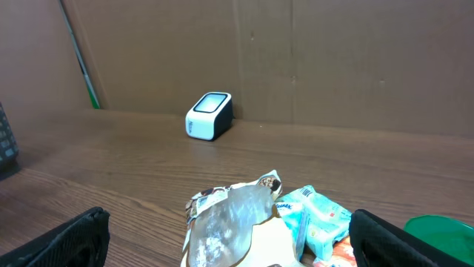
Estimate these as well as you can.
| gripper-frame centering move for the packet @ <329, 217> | 4.7 inches right; 6.0 inches down |
